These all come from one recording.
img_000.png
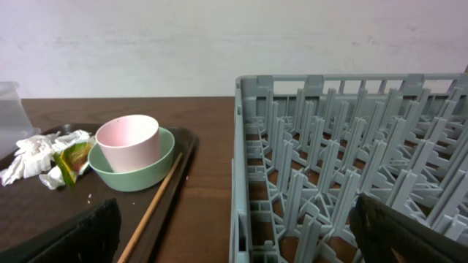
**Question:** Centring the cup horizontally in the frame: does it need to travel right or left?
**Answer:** right

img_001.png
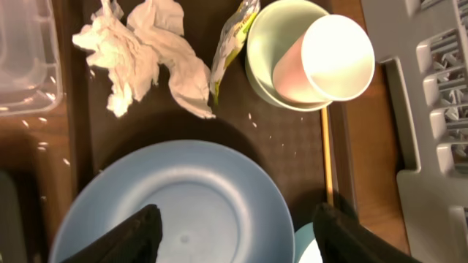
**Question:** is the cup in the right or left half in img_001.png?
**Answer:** right

